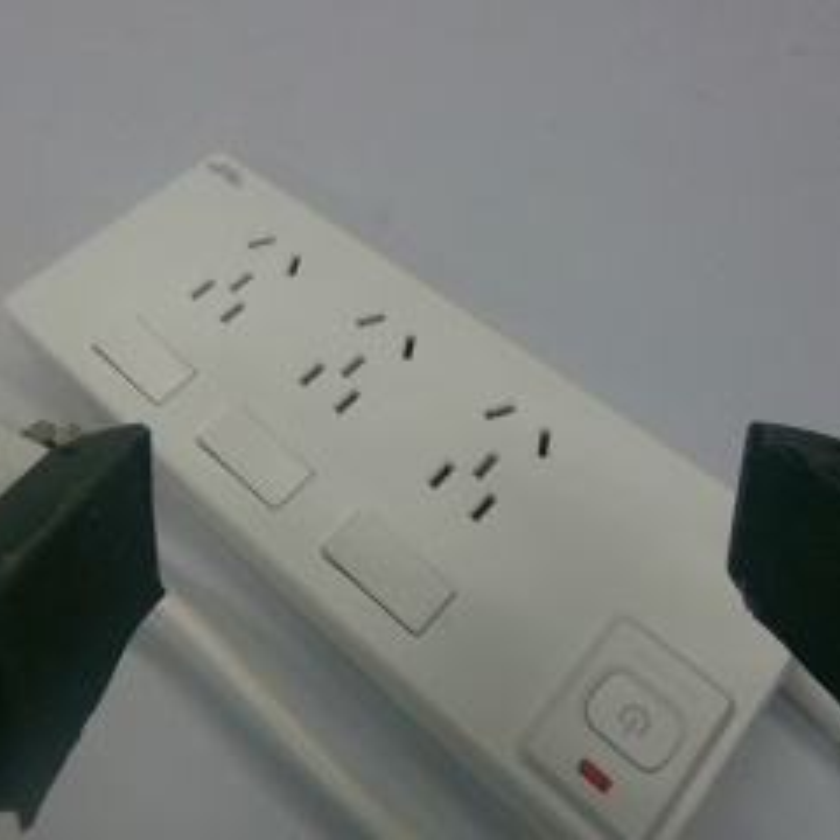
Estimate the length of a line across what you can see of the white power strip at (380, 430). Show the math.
Real span ≈ 21.1 cm
Endpoints: (138, 209), (730, 750)
Span in the image = sqrt((730 - 138)^2 + (750 - 209)^2) = 802 px
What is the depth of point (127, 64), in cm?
31.3
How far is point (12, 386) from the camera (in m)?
0.23
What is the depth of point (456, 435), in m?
0.19
